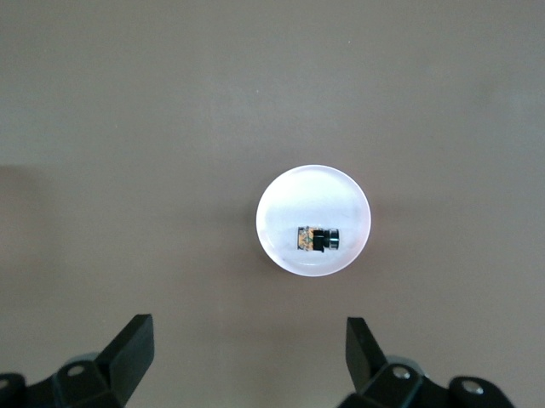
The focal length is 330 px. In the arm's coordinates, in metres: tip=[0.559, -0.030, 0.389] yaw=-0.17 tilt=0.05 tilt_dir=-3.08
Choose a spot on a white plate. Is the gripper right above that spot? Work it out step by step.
White plate: pixel (309, 195)
Where the gripper would land: (277, 211)
Gap right in the picture ≈ 0.053 m
Gap up in the picture ≈ 0.025 m
Picture right, in the arm's axes = (cos(yaw), sin(yaw)) = (cos(-0.17), sin(-0.17)) = (0.986, -0.169)
Picture up, in the arm's axes = (-sin(yaw), cos(yaw)) = (0.169, 0.986)
Move = gap right * picture right + gap up * picture up = 0.053 * (0.986, -0.169) + 0.025 * (0.169, 0.986) = (0.056, 0.016) m
Target = tip + move = (0.559, -0.030) + (0.056, 0.016) = (0.615, -0.014) m
Length of the move = sqrt(0.056^2 + 0.016^2) = 0.058 m
Lined up (within 0.02 m)? 0.058 >= 0.02, so no
